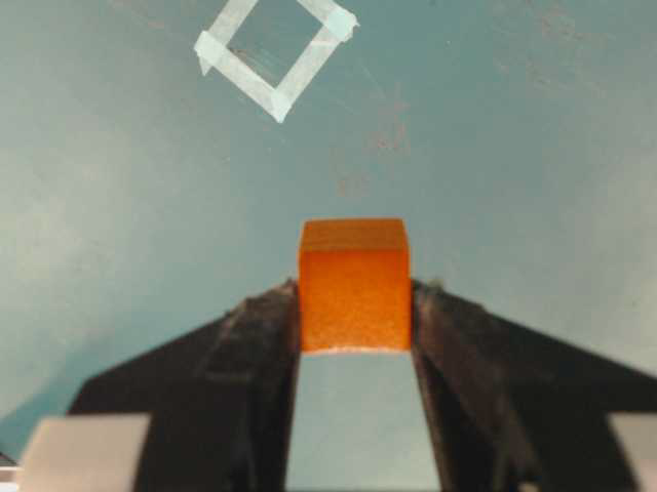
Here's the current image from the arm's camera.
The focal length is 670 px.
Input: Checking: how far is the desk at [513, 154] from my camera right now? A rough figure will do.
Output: 14 in
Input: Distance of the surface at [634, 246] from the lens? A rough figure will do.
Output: 15 in
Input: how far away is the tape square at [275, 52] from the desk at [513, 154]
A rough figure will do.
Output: 5 in
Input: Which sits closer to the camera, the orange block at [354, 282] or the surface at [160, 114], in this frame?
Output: the orange block at [354, 282]
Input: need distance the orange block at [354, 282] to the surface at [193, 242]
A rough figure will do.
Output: 11 in
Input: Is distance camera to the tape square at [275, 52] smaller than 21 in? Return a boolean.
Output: true
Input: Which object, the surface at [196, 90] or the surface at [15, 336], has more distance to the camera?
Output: the surface at [15, 336]
